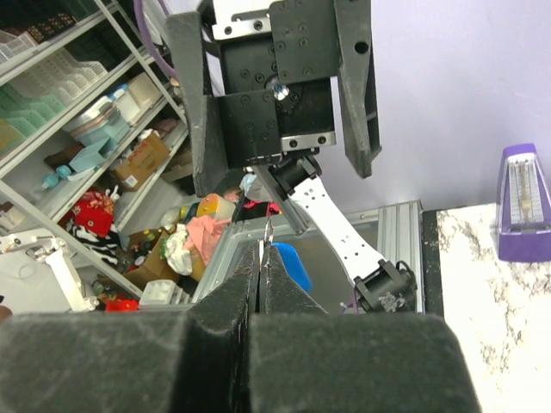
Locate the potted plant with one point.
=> This image doesn't seem to have a potted plant in it.
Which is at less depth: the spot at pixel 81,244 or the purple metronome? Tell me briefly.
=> The purple metronome.
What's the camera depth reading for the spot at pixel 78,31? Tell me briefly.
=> Looks like 6.7ft.
